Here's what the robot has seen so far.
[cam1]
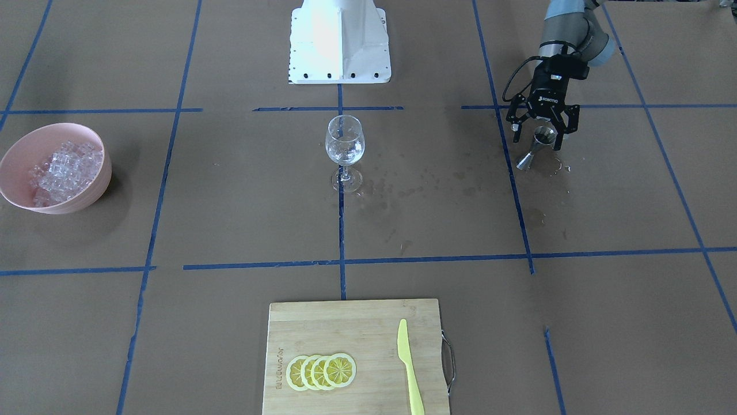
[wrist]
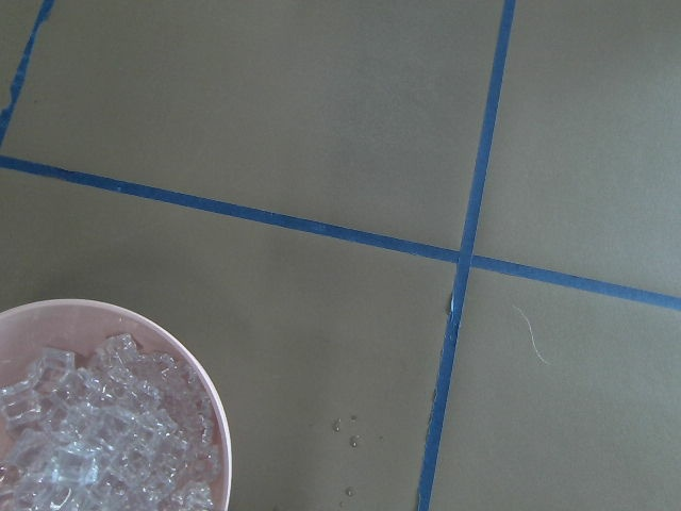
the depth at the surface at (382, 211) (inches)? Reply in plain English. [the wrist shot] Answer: From where the picture was taken, the surface at (382, 211) is about 16.0 inches away.
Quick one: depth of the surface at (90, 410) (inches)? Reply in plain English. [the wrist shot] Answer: The camera's distance to the surface at (90, 410) comes out to 13.1 inches.
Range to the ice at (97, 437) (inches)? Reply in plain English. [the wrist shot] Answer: From where the picture was taken, the ice at (97, 437) is about 12.7 inches away.
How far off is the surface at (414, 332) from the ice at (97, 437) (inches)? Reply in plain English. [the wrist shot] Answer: The Euclidean distance from the ice at (97, 437) to the surface at (414, 332) measures 9.2 inches.
